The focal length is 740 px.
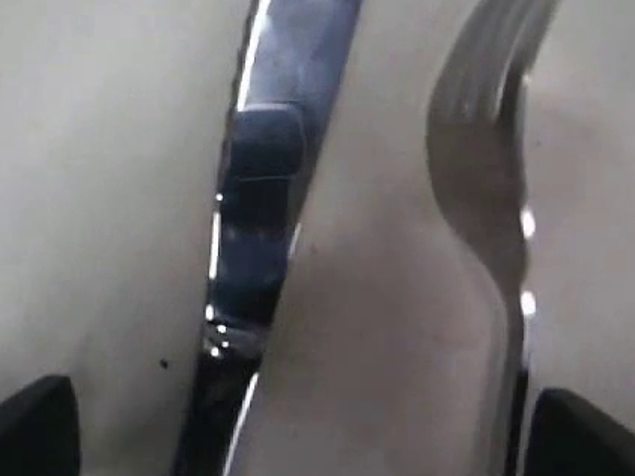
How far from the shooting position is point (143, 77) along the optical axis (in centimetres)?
12.4

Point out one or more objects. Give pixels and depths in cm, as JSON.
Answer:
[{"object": "steel knife", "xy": [258, 220], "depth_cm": 12.8}]

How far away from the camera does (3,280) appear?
12.4 centimetres

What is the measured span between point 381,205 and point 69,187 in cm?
5.3

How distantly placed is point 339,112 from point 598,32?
0.047 meters

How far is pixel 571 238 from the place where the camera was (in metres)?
0.136

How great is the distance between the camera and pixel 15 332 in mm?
125

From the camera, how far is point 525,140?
13.3 centimetres

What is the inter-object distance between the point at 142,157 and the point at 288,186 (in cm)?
2.5

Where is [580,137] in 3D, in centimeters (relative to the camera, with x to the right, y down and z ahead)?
(4.6, -1.8, 13.4)

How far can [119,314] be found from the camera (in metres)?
0.127

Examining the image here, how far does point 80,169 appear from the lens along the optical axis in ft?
0.405

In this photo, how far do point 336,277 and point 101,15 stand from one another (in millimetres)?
59

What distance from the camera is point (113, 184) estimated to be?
125 mm

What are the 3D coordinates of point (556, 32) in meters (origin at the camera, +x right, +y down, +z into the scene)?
(0.041, -0.036, 0.132)
